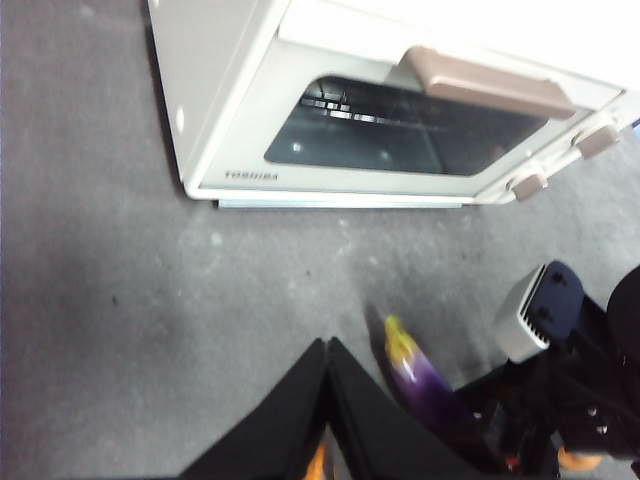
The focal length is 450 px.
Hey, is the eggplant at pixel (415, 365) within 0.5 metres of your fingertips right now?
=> Yes.
